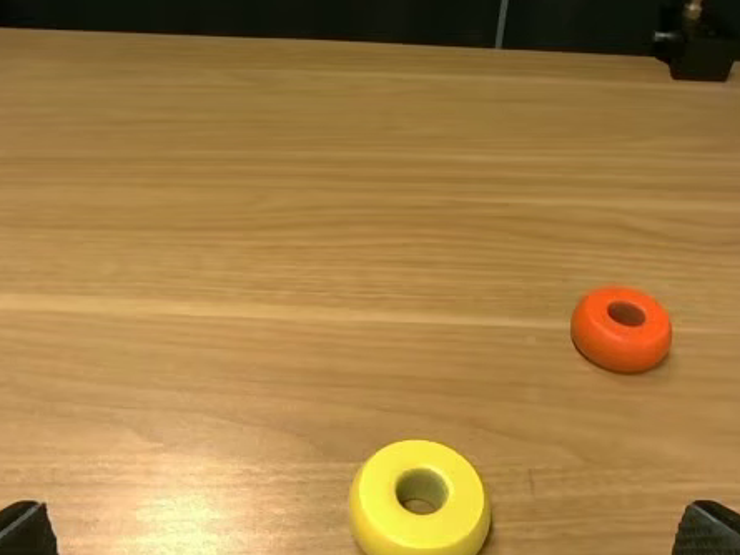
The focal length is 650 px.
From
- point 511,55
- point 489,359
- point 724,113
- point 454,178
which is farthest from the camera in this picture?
point 511,55

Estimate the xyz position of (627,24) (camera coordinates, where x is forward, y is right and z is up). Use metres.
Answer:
(0.584, 0.225, 0.221)

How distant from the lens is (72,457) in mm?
242

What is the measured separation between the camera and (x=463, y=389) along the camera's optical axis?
10.99 inches

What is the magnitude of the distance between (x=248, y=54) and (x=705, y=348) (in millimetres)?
424

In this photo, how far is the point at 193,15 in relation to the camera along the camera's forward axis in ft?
1.93

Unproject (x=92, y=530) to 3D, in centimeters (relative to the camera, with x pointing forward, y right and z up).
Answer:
(21.9, -9.7, -8.9)

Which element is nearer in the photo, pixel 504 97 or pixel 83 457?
pixel 83 457

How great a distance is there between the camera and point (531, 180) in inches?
16.40

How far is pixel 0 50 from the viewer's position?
546 mm

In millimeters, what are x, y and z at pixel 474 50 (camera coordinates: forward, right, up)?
(581, 91, 197)

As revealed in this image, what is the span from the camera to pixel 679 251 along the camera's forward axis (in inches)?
14.34

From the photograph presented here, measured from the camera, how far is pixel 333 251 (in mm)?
351

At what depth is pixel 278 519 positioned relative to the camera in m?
0.23

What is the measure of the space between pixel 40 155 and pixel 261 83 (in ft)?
0.57

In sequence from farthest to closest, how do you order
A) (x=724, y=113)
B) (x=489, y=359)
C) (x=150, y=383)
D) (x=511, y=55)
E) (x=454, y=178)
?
(x=511, y=55)
(x=724, y=113)
(x=454, y=178)
(x=489, y=359)
(x=150, y=383)

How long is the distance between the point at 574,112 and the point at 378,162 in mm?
171

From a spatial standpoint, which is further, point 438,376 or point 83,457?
point 438,376

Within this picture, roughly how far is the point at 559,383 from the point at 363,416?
88mm

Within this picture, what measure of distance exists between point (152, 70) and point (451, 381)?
38.1cm

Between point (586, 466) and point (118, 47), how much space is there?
50.6cm

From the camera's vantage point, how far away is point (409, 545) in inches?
7.91
